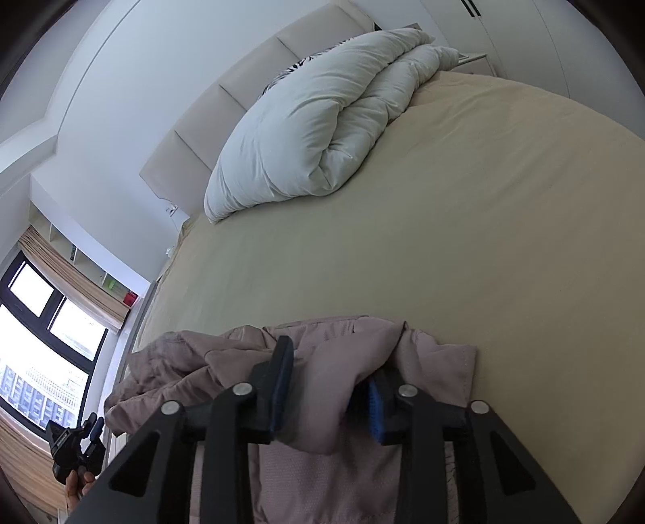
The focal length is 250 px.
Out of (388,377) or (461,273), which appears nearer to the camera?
(388,377)

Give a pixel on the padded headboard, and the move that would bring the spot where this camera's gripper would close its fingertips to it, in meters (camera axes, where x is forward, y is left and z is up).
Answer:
(226, 101), offset (0.997, 0.583, 1.106)

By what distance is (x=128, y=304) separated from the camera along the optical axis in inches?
79.10

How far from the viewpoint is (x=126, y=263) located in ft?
5.431

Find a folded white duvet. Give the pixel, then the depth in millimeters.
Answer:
(319, 121), 402 millimeters

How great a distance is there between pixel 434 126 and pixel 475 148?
14.8 cm

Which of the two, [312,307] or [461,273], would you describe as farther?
[312,307]

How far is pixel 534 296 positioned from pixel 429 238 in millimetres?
136

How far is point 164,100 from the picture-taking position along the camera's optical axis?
1.119 metres

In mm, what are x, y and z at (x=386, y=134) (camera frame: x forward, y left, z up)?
(486, -146, 331)

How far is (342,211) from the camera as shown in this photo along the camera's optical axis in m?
0.415

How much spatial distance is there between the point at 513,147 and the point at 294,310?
1.325 ft

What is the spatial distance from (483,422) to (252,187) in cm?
63.7

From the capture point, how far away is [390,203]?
0.342 m

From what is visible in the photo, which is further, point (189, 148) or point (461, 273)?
point (189, 148)

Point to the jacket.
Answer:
[339, 363]

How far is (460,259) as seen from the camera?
220 mm

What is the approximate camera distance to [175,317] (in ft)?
2.287

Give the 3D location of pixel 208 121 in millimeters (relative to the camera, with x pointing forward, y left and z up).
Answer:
(1197, 714, 982)

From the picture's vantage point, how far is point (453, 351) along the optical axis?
0.164 m
